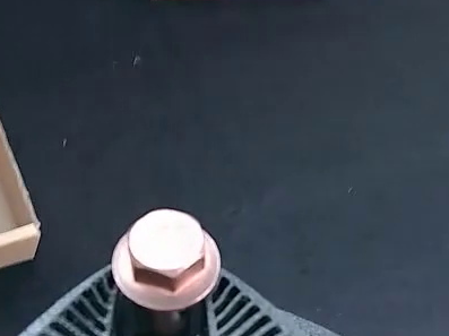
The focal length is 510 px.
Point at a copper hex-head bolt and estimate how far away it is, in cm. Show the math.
Location: (165, 260)
Opposite edges: (131, 299), (202, 228)
Apparent size = sqrt((202 - 131)^2 + (299 - 228)^2) = 100 px
Physical size ≈ 2.1 cm
Distance = focal length * physical size / apparent size = 510 * 2.1 / 100 = 10.7 cm
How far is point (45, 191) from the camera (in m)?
0.30
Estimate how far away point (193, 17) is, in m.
0.40
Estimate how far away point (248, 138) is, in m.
0.37
